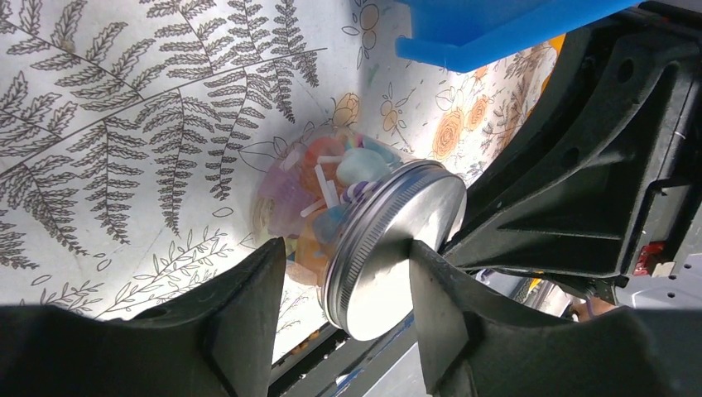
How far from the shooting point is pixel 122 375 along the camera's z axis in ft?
0.154

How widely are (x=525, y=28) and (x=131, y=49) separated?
0.120 m

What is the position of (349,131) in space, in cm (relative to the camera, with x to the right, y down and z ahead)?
(-0.2, -3.7, 18.6)

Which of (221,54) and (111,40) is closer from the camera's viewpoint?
(111,40)

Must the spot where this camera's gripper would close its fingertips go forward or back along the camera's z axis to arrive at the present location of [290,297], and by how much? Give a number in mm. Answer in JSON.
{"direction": "forward", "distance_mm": 64}

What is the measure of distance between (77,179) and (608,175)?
0.194m

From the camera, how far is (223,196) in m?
0.149

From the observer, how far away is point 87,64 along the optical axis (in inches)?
3.85

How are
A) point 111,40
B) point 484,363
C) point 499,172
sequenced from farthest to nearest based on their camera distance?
point 499,172, point 111,40, point 484,363

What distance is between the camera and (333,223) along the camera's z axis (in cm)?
13.4

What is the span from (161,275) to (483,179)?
152 mm

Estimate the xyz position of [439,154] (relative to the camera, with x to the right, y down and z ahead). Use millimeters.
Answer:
(67, -37, 272)

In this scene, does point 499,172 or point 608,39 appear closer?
point 608,39

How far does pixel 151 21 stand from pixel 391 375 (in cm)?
41.8

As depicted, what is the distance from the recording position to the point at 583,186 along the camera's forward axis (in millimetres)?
149

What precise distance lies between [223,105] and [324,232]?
0.199 ft

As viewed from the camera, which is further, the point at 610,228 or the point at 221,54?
the point at 610,228

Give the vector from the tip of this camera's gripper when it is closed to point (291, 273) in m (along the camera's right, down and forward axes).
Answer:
(-0.024, 0.012, 0.006)

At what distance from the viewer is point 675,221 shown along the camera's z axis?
0.142 meters

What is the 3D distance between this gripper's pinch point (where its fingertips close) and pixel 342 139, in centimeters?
5.1

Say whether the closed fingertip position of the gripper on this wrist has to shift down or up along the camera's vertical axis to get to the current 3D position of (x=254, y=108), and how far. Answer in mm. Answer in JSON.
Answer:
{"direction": "up", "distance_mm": 56}

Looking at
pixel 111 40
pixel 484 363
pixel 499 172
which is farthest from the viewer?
pixel 499 172

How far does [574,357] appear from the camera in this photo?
4.3 centimetres

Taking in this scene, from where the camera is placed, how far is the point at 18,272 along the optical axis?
10.7 cm

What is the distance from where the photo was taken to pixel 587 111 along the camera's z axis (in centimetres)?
13.2

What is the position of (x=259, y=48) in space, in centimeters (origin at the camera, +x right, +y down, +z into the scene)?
(-3.5, -5.8, 13.2)

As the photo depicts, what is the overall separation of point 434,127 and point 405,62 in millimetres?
65
